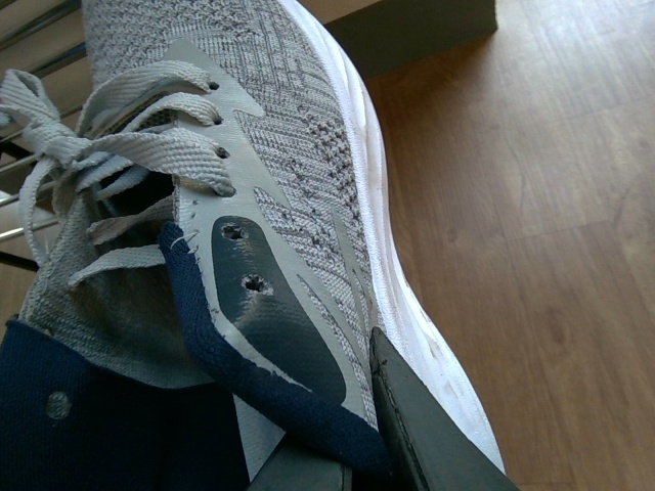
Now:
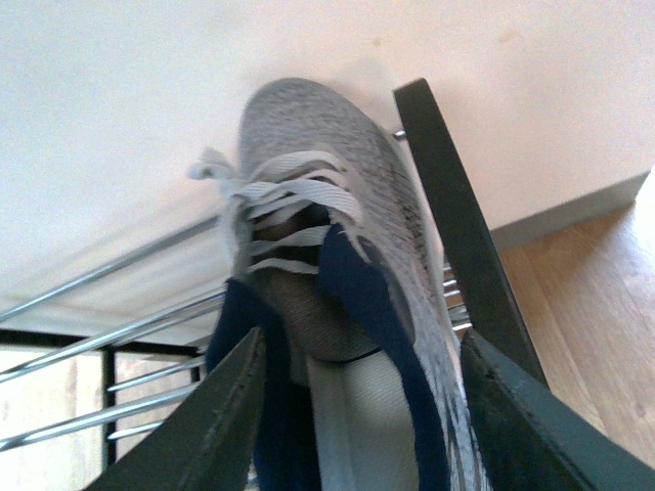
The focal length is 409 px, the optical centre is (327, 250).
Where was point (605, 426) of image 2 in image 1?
[445, 291]
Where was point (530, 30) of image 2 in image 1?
out of view
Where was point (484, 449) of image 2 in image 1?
on the gripper
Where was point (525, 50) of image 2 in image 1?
out of view
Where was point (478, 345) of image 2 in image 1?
on the gripper
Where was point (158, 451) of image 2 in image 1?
on the gripper
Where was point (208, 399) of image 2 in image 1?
on the gripper
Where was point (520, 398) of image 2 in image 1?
on the gripper
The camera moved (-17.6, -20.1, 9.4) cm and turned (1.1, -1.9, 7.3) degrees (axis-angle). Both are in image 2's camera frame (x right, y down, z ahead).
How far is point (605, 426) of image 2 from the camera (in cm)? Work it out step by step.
In image 1: (445, 291)
Lens distortion: small
Corrected for the turn = (445, 291) rotated by (-1.1, 1.9, -7.3) degrees = (465, 283)
Parallax in y = 283 - 426 = -143 px
Pixels from centre = 283 - 250 = 33 px
Depth = (focal length * move down - pixels from centre * move ahead) / parallax = (409 * (-20.1) - 33 * 9.4) / (-143) = (-8220.9 - 310.2) / (-143) = -8531.1 / (-143) = 59.7 cm
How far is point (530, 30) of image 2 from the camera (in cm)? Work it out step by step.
In image 1: out of view, so can't triangulate
Depth: about 28.8 cm
